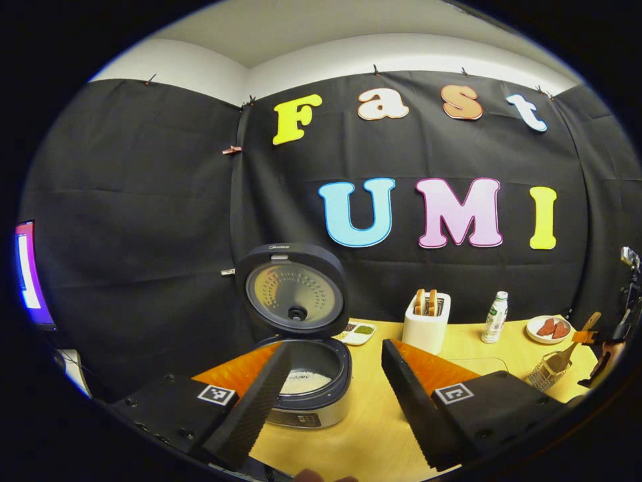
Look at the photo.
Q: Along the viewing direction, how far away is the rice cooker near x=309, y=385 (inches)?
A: 15.5
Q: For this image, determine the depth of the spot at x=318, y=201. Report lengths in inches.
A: 37.6
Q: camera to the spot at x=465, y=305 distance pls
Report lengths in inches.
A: 27.7
